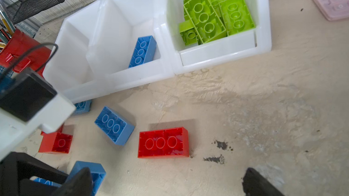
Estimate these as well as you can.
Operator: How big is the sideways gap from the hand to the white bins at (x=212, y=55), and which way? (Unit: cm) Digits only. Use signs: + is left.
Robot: -5.9
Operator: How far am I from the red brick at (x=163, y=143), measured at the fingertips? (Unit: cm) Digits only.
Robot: 10.6
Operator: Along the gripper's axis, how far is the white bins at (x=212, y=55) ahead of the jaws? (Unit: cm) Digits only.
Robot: 13.2
